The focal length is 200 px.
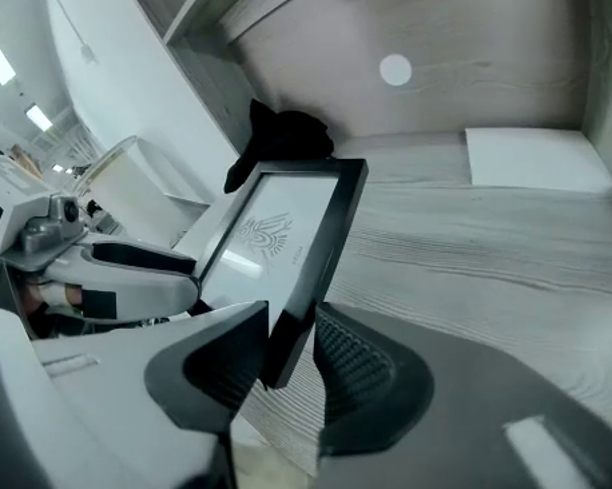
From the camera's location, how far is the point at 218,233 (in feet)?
0.513

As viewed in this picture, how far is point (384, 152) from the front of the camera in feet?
0.970

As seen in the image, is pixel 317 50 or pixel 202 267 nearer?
pixel 202 267

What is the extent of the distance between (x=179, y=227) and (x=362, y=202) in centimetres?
125.1

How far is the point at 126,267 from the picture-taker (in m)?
0.101

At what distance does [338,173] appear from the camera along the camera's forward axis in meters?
0.136

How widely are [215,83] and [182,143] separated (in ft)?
2.132

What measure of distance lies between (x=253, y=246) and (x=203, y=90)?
0.357 metres

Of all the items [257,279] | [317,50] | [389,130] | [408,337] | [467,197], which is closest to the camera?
[408,337]

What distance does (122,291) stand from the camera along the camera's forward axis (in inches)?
3.60

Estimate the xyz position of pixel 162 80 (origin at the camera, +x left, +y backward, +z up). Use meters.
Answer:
(0.504, -0.456, 0.549)

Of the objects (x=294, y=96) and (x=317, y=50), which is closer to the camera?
(x=317, y=50)

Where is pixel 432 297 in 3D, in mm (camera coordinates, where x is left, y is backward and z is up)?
(-109, -163, -49)

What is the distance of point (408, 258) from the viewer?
19.1 cm

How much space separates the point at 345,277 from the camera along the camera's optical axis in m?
0.208

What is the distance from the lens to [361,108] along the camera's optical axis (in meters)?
0.304

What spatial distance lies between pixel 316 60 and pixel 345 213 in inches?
12.53

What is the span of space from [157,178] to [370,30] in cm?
221.3

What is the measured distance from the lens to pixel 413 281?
17.8cm

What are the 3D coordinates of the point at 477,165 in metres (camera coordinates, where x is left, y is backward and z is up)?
(-0.222, -0.202, 0.091)

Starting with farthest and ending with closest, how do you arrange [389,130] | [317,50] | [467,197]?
[389,130], [317,50], [467,197]

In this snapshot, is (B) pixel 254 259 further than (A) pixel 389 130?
No

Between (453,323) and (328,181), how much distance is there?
15.2 centimetres
